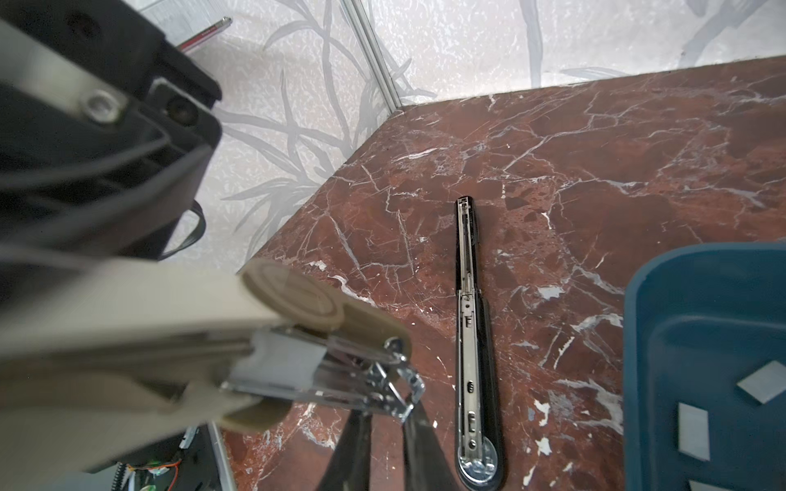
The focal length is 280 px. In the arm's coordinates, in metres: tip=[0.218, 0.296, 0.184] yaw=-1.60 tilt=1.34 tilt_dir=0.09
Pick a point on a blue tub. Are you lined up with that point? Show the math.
Blue tub: pixel (705, 297)
Spot straight below the gripper: (379, 405)
Error right in the picture ≈ 0.177 m
Error up in the picture ≈ 0.081 m
Picture right, in the arm's axes = (cos(yaw), sin(yaw)) = (cos(-1.60), sin(-1.60)) = (-0.029, -1.000)
Picture up, in the arm's axes = (-sin(yaw), cos(yaw)) = (1.000, -0.029)
Move = error right * picture right + error up * picture up = 0.177 * (-0.029, -1.000) + 0.081 * (1.000, -0.029) = (0.076, -0.179) m
Goal = tip + move = (0.218, 0.296) + (0.076, -0.179) = (0.294, 0.117) m
Length of the move = sqrt(0.076^2 + (-0.179)^2) = 0.194 m
Lined up (within 0.02 m)? 0.194 >= 0.02, so no
